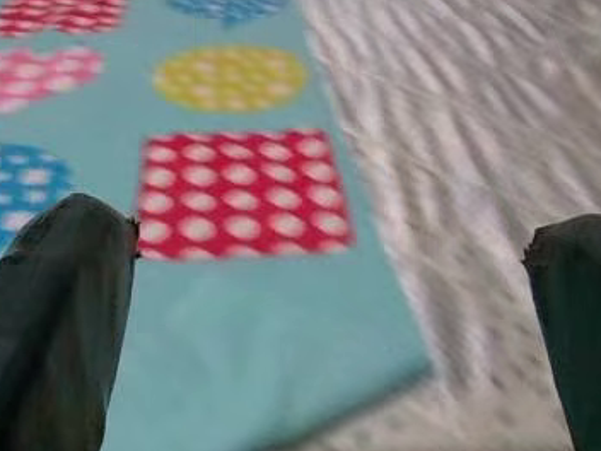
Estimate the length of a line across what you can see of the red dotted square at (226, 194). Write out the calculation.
Real size: about 13.6 cm
Endpoints: (138, 198), (341, 191)
Size in pixels = sqrt((341 - 138)^2 + (198 - 191)^2) = 203 px
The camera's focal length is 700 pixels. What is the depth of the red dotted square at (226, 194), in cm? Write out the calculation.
Depth = focal length * real size / size in pixels = 700 * 13.6 / 203 = 46.9 cm
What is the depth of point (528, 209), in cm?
46.9
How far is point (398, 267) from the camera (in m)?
0.414
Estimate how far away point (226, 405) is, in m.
0.317
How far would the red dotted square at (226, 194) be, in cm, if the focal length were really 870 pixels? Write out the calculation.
Depth = focal length * real size / size in pixels = 870 * 13.6 / 203 = 58.3 cm
